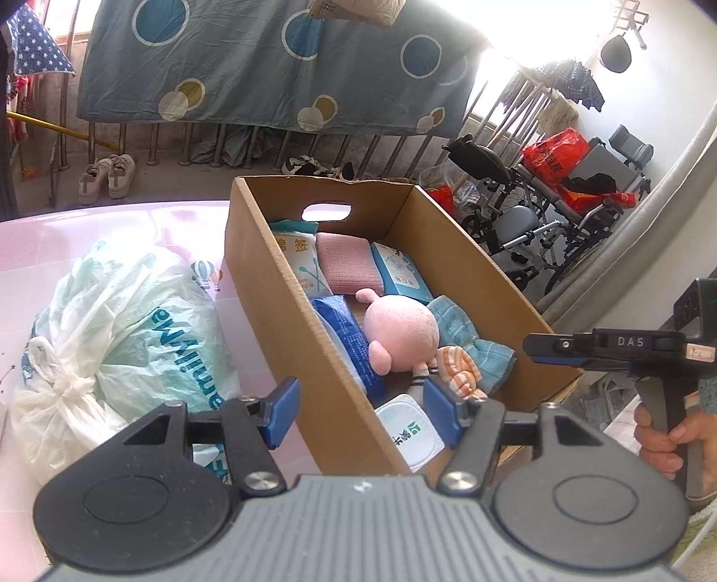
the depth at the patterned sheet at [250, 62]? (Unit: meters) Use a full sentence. The depth of the patterned sheet at [250, 62] is 0.988 m.
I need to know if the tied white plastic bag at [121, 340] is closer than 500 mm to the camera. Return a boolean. True
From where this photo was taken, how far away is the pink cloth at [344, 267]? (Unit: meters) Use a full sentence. The range from the camera to the pink cloth at [344, 267] is 0.446 m.
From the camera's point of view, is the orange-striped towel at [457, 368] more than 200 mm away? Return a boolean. True
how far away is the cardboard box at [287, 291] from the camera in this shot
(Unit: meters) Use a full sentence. Along the camera's viewing axis, the cardboard box at [287, 291] is 0.265 m out.
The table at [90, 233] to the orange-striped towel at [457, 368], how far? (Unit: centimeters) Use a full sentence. The table at [90, 233] and the orange-striped towel at [457, 368] are 51.9 cm apart.
